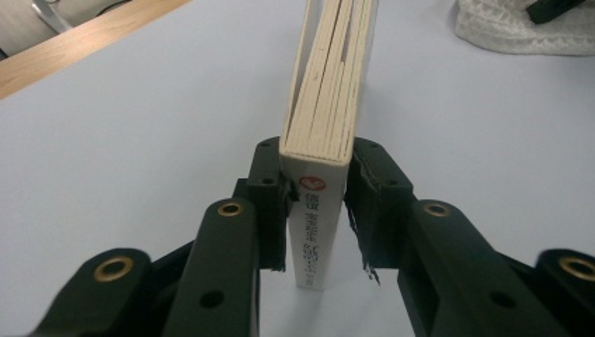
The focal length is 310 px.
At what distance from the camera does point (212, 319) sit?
0.162ft

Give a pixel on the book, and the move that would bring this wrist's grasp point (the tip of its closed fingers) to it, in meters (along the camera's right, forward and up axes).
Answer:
(323, 141), offset (-0.003, -0.031, 0.009)

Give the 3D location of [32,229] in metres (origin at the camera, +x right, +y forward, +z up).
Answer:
(-0.172, 0.196, -0.039)

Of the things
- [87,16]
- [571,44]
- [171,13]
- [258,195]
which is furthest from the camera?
[87,16]

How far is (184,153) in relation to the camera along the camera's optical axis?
229 mm

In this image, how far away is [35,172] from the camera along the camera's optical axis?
0.22 meters

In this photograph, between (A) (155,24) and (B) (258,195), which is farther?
(A) (155,24)

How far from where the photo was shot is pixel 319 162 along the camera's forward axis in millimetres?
78

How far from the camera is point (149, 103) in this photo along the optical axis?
0.26 metres

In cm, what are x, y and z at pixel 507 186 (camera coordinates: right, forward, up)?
(14.5, 20.9, -1.2)

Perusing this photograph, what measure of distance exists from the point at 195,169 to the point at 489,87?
0.833 ft

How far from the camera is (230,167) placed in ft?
0.72

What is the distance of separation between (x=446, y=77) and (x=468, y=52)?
0.156 ft

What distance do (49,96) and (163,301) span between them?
0.951 ft

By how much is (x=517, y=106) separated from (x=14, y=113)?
0.42 m

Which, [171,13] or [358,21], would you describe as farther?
[171,13]

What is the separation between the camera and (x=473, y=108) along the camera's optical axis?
24.9 centimetres

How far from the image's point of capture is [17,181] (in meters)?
0.22
